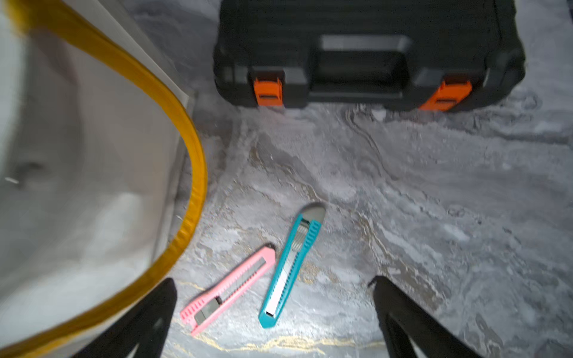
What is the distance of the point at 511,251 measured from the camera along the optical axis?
26.3 cm

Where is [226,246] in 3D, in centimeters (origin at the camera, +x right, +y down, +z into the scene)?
(-7.4, 9.4, 28.6)

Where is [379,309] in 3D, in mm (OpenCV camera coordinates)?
(47, 58, 93)

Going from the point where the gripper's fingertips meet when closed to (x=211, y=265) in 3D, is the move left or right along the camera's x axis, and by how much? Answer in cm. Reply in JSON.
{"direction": "left", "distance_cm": 9.6}

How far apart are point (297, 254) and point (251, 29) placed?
27.9cm

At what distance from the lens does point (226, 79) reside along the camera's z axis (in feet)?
0.84

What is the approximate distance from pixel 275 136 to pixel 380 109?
0.550 ft

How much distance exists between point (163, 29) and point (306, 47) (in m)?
0.29

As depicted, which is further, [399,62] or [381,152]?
[381,152]

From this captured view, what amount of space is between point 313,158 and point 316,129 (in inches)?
1.70

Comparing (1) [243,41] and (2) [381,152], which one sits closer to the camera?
(1) [243,41]

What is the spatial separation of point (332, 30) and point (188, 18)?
0.918 ft

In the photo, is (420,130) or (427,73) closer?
(427,73)

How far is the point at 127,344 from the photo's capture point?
6.5 cm

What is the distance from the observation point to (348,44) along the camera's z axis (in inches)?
9.80

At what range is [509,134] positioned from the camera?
294 mm

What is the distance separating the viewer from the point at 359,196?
0.29 metres

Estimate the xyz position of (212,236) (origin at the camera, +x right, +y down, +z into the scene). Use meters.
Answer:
(-0.096, 0.081, 0.290)

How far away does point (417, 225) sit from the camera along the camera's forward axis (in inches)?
10.82

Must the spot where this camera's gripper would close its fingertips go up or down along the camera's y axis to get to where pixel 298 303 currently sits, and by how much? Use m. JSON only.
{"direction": "down", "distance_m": 0.108}

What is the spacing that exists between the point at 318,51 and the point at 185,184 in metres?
0.26

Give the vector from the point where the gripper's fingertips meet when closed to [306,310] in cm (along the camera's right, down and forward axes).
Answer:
(3.6, 11.5, 16.8)

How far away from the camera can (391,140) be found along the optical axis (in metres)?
0.30

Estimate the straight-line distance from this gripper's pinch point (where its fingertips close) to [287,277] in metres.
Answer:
0.18

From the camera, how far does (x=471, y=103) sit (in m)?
0.25
